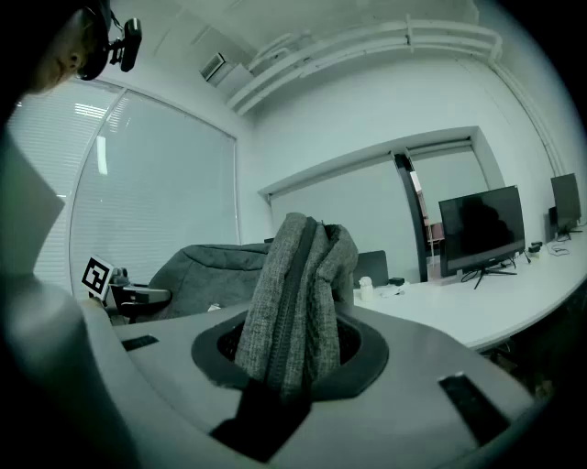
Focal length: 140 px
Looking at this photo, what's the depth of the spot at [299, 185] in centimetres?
133.8 centimetres

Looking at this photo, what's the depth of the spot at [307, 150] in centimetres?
113.1 centimetres

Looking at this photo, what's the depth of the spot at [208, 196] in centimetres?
98.2 centimetres

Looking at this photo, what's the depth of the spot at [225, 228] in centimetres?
107.6 centimetres

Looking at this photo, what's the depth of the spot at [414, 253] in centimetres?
83.9 centimetres

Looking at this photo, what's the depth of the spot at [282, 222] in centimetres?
143.7 centimetres

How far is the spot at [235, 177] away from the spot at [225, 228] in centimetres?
52.6 centimetres

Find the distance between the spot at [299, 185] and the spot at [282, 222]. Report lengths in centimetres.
41.5 centimetres

